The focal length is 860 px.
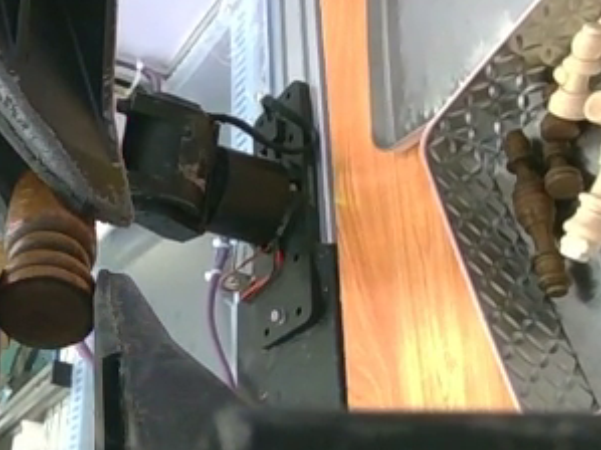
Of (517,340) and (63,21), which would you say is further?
(517,340)

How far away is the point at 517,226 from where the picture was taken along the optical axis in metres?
0.449

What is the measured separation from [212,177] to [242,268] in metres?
0.102

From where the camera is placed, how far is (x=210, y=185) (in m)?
0.599

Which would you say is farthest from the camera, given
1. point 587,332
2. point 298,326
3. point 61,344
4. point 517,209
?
point 298,326

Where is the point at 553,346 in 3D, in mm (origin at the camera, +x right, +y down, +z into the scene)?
(102, 50, 401)

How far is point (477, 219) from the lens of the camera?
0.435 metres

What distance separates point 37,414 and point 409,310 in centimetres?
69.3

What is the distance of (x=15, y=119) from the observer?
0.488 feet

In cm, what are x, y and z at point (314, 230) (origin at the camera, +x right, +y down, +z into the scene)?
(0.7, 0.3, 60.9)

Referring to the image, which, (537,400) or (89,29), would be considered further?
(537,400)

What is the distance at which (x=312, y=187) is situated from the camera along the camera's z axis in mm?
627

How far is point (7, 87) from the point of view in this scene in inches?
5.83

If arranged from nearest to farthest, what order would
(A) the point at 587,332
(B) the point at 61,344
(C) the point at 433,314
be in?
(B) the point at 61,344 < (A) the point at 587,332 < (C) the point at 433,314

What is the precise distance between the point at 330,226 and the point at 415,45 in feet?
0.423

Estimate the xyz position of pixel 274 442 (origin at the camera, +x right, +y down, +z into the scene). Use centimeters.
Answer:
(-0.1, 0.9, 3.8)

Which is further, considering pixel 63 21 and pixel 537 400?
pixel 537 400

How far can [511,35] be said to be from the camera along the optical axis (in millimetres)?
420

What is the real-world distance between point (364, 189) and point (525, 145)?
150mm

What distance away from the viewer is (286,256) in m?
0.624

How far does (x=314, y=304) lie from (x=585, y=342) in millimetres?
209

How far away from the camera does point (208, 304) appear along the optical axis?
718mm

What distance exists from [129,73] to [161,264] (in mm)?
242
